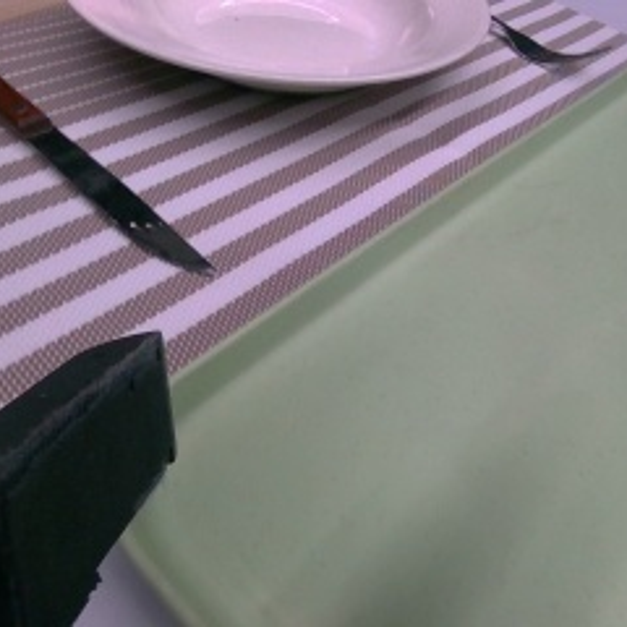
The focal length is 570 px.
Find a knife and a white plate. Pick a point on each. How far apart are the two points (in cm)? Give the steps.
Knife: pixel (134, 215), depth ≈ 21.0 cm
White plate: pixel (273, 45), depth ≈ 29.8 cm
Gap in the image plane ≈ 11.0 cm
Depth gap = 29.8 - 21.0 = 8.8 cm
Total distance = √(gap in the image plane² + depth gap²) = √(11.0² + 8.8²) = 14.1 cm
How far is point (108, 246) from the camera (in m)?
0.200
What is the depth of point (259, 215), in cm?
22.3
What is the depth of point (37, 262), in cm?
19.1
